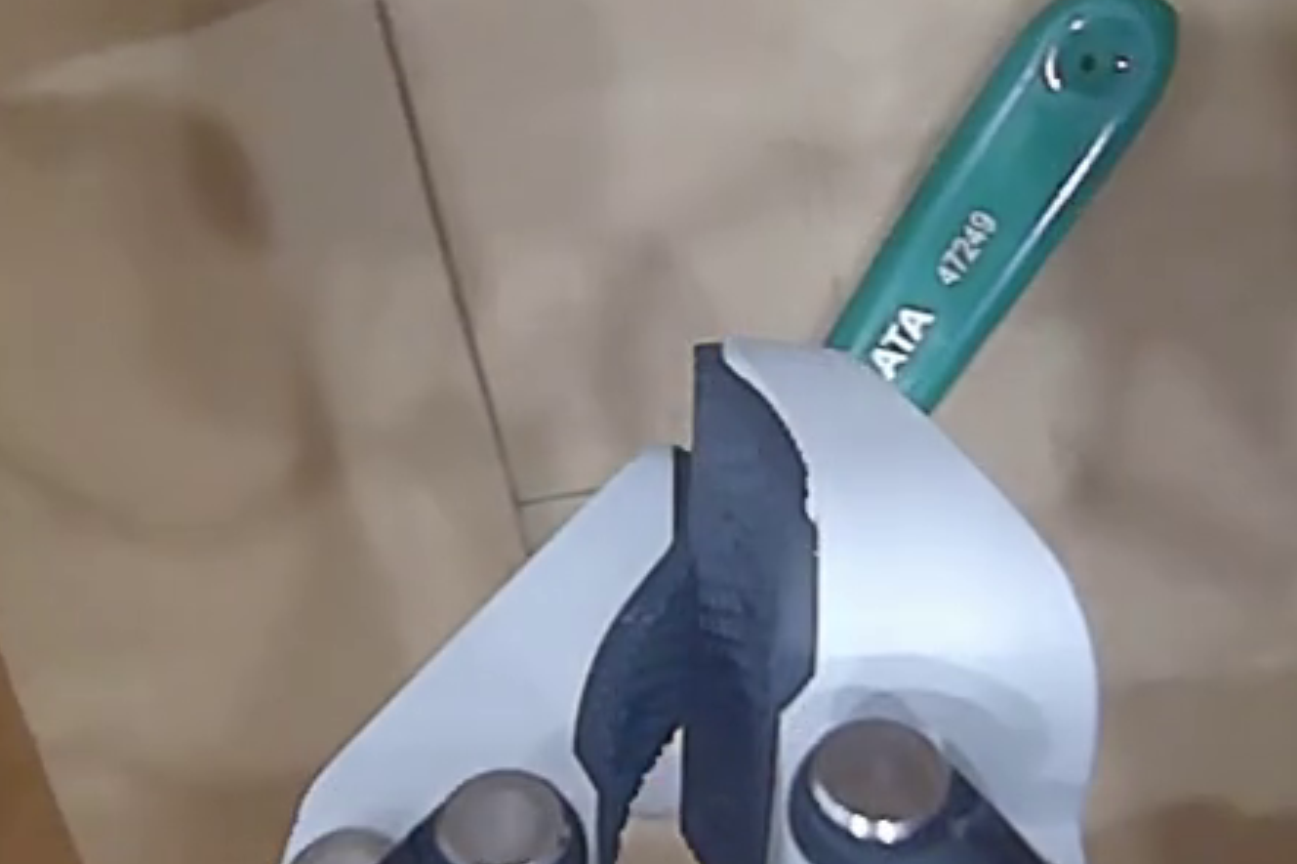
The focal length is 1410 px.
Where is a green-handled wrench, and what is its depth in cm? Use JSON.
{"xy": [1008, 177], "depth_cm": 19.3}
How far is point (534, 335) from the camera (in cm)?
22.6
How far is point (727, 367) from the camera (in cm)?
12.3
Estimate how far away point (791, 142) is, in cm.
20.8
